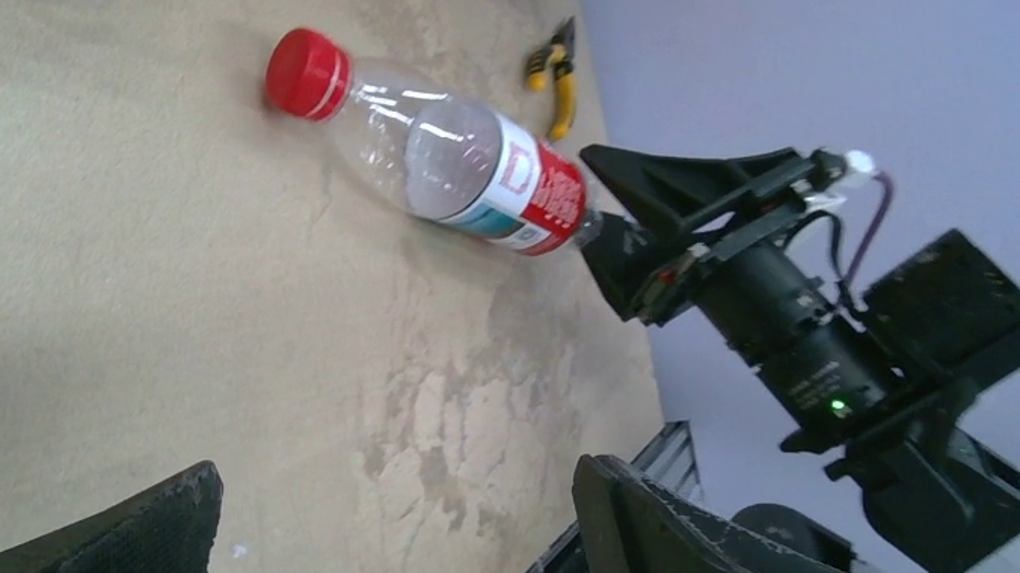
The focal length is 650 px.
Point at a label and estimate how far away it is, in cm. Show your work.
Pixel: (524, 213)
Edges: (499, 244), (549, 147)
Size in the image = √((549 - 499)² + (244 - 147)²) = 109 px
True size ≈ 5.8 cm
Distance from the camera = focal length × true size / size in the image = 650 × 5.8 / 109 = 34.6 cm
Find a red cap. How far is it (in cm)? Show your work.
Pixel: (311, 68)
Edges: (270, 56), (346, 94)
Size in the image = √((346 - 270)² + (94 - 56)²) = 85 px
True size ≈ 3.3 cm
Distance from the camera = focal length × true size / size in the image = 650 × 3.3 / 85 = 25.2 cm
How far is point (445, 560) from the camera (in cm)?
32.5
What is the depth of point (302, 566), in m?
0.250
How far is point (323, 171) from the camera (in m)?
0.291
